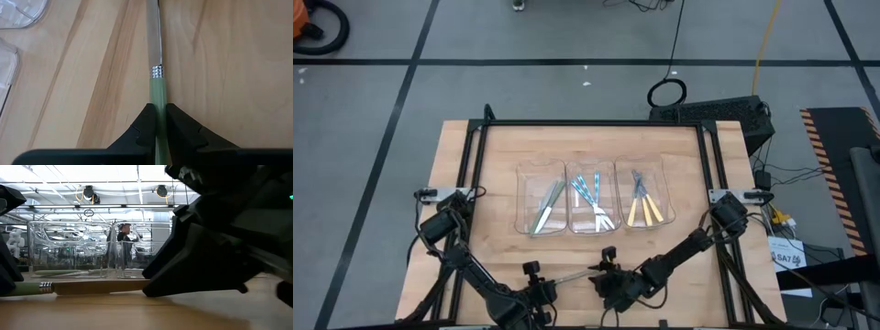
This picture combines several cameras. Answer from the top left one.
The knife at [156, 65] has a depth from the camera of 3.7 in.
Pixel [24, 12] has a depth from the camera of 5.6 in.
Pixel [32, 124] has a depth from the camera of 4.4 in.
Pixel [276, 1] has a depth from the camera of 3.4 in.
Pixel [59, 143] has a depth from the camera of 4.0 in.
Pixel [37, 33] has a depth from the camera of 5.2 in.
